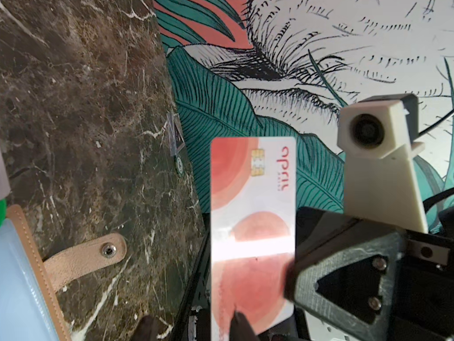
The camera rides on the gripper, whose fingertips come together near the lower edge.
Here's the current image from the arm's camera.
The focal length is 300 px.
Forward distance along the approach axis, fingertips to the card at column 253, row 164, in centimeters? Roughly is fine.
~4 centimeters.
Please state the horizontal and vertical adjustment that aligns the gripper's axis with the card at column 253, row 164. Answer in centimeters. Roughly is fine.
It's 3 centimeters right and 3 centimeters up.
